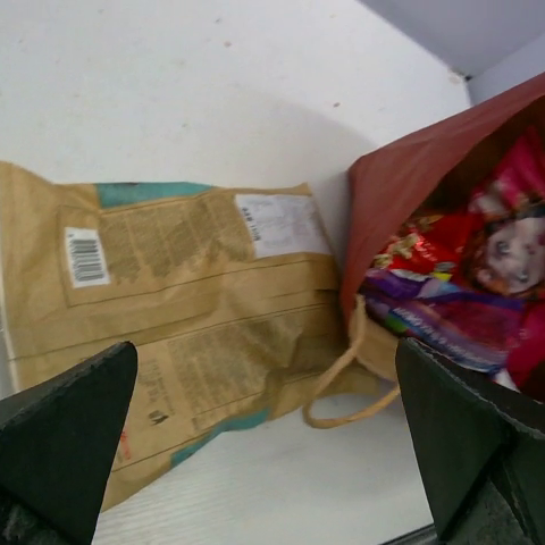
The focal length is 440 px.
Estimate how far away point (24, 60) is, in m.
0.31
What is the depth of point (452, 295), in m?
0.38
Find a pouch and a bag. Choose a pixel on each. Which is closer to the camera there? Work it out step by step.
Pouch: pixel (172, 308), depth ≈ 30.5 cm
Bag: pixel (432, 170), depth ≈ 34.4 cm
Comparison: 30.5 < 34.4
Closer: pouch
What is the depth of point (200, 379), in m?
0.30
